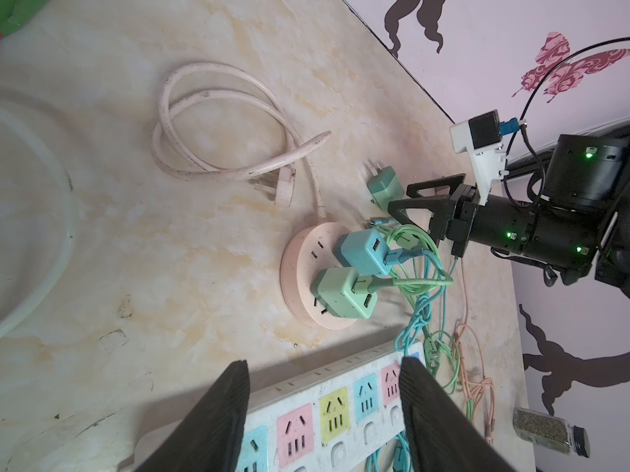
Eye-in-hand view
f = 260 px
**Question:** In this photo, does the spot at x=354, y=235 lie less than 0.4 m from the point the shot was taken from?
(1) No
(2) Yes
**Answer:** 2

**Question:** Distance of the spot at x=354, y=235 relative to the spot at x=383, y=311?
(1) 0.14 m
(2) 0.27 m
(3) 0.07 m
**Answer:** 1

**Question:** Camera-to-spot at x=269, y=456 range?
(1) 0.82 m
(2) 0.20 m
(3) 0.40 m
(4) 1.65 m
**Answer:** 2

